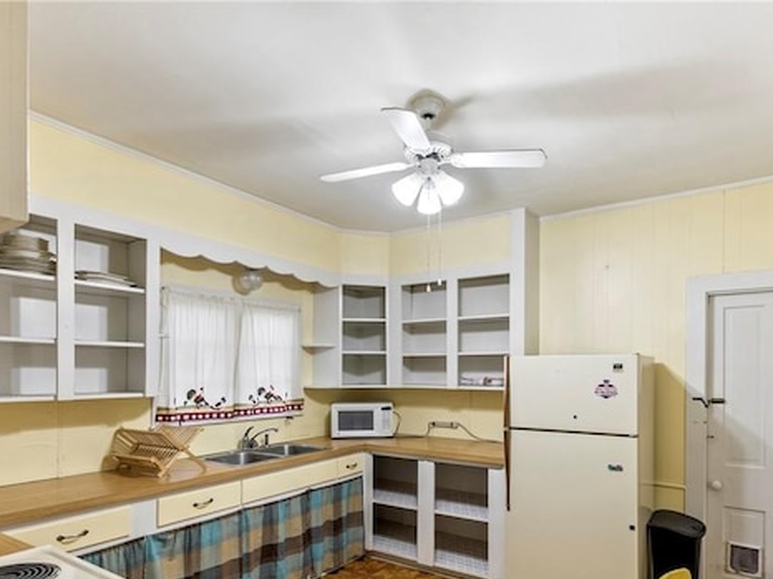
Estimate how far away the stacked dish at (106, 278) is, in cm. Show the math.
Edge pixels: (74, 275), (136, 284)
Physical span ≈ 31.2 cm
Span in pixels = √((136 - 74)² + (284 - 275)²) = 63 px
Focal length ≈ 500 px
Distance = focal length · physical span / span in pixels = 500 · 31.2 / 63 = 247.6 cm
